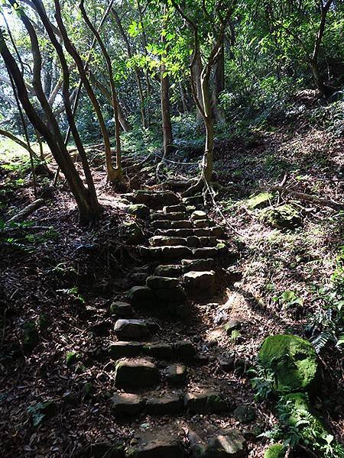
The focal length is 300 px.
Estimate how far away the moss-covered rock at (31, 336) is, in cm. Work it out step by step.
Endpoints: (31, 320), (29, 352)
True span ~ 34.0 cm
Apparent span = sqrt((31 - 29)**2 + (352 - 320)**2) = 32 px
Depth = focal length * true span / apparent span = 300 * 34.0 / 32 = 318.8 cm
